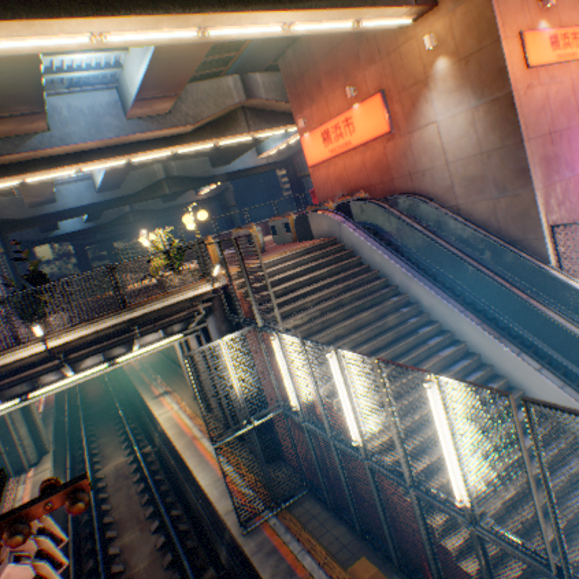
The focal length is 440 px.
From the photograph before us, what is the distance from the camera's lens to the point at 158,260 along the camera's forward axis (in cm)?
1256

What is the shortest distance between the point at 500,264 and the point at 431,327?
4382 mm

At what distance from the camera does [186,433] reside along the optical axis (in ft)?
61.9

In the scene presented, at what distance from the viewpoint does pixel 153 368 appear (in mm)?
30245

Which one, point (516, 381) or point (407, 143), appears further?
point (407, 143)

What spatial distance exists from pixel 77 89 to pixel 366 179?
43.5 feet

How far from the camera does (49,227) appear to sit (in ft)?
191

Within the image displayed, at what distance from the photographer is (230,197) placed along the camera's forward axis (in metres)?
73.9

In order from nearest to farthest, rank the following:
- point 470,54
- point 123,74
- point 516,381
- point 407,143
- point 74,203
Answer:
point 516,381 < point 470,54 < point 407,143 < point 123,74 < point 74,203

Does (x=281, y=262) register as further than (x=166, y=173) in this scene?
No

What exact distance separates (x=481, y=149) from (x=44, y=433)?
22.2 metres

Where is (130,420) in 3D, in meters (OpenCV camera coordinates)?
(-8.66, 7.13, 25.55)

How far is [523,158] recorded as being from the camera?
12.5 m

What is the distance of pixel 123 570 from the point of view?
14.0 metres

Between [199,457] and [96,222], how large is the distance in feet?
185

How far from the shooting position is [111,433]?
984 inches

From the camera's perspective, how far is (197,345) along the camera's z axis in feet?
57.6

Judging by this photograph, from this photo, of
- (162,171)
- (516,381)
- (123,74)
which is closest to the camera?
(516,381)

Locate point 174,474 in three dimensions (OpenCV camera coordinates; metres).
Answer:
(-4.53, 7.32, 18.59)

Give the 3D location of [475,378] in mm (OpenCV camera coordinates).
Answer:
(4476, 2088, 10355)

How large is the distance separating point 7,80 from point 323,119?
12.3m

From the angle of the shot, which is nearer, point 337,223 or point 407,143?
point 337,223

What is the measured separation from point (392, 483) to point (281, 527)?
468cm
